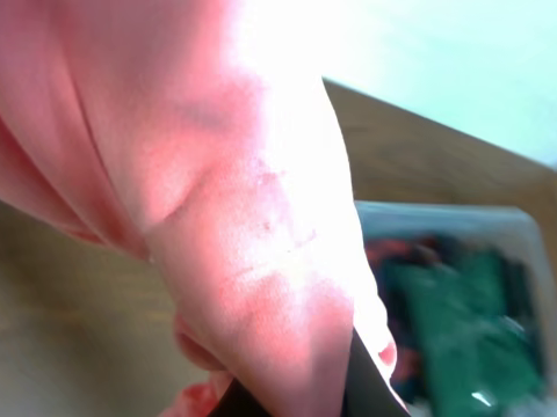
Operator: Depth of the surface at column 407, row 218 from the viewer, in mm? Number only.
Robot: 426
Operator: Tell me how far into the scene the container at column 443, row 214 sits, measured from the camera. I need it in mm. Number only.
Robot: 456
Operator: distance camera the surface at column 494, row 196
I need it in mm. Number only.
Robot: 796
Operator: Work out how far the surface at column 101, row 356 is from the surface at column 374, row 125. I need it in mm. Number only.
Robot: 508
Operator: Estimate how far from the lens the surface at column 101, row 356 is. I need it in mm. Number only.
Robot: 332
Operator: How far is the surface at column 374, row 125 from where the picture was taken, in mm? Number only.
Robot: 627
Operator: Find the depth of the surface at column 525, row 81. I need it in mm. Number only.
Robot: 627
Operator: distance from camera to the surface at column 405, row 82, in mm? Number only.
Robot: 603
